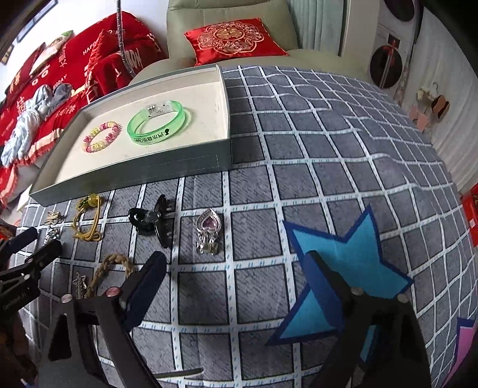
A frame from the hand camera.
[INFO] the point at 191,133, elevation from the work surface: 0 millimeters.
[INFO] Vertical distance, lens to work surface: 124 millimeters.
